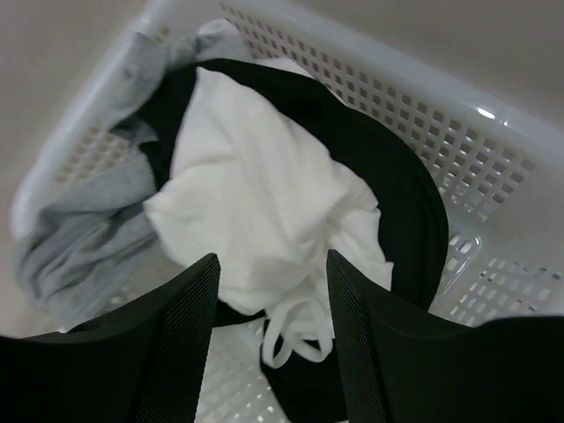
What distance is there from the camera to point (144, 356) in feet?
0.237

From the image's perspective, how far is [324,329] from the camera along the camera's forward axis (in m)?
0.210

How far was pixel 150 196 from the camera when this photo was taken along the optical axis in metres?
0.280

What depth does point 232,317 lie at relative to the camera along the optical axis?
256 millimetres

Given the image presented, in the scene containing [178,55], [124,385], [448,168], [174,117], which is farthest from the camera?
[178,55]

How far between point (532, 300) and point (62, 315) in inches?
12.28

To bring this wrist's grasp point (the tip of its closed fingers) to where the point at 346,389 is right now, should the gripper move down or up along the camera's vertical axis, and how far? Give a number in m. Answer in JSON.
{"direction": "down", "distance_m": 0.036}

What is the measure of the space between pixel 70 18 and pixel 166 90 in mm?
84

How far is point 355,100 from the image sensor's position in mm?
222

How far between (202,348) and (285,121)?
0.121 m

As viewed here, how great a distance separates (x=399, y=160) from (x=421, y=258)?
0.197 ft

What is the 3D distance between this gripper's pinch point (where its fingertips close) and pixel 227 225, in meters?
0.056

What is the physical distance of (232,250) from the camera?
19.6cm

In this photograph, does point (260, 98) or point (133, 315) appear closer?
point (133, 315)

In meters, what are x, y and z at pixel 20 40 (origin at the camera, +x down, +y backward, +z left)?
(-0.118, -0.231, 0.177)

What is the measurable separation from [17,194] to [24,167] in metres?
0.023

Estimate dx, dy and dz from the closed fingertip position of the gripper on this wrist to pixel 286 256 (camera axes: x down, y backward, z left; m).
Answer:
(0.003, -0.036, -0.007)

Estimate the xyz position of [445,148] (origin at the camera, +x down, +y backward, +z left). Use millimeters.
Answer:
(-38, -197, -92)

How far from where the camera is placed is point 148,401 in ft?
0.244

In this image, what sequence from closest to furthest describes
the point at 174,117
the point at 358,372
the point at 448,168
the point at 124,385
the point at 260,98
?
the point at 124,385, the point at 358,372, the point at 260,98, the point at 448,168, the point at 174,117

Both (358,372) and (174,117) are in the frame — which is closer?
(358,372)

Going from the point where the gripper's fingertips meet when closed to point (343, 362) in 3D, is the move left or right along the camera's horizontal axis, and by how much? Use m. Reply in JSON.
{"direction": "right", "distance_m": 0.025}

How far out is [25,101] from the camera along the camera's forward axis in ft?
0.835

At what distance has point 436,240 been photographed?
210 millimetres

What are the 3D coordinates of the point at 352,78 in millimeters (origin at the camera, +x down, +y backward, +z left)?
(-82, -208, -41)

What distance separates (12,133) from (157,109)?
11.7 centimetres
